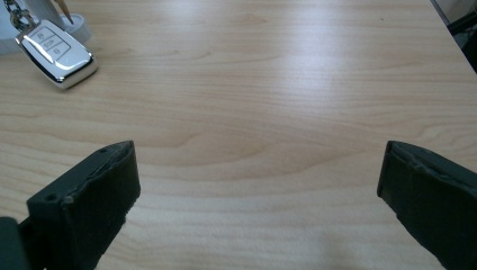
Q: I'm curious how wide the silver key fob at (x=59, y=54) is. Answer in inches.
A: Approx. 1.5 inches.
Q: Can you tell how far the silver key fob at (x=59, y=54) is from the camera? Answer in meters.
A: Approx. 0.208 meters.
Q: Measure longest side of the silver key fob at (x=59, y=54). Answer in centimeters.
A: Approx. 6.3 centimeters.
